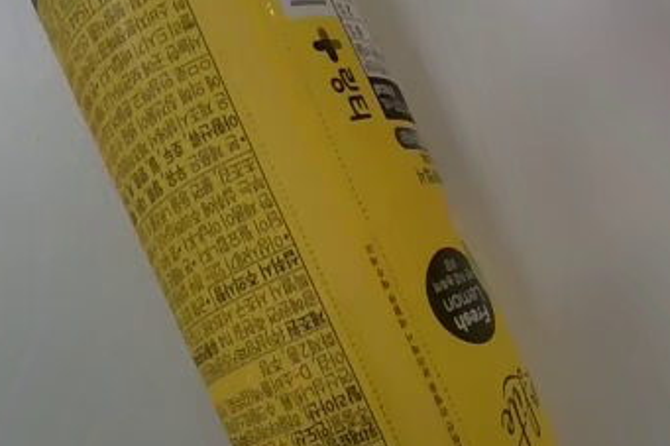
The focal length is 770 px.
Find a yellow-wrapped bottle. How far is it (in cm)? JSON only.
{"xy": [301, 236], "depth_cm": 13.6}
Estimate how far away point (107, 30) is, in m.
0.14
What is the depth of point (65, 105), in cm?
20.7
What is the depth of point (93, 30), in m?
0.14
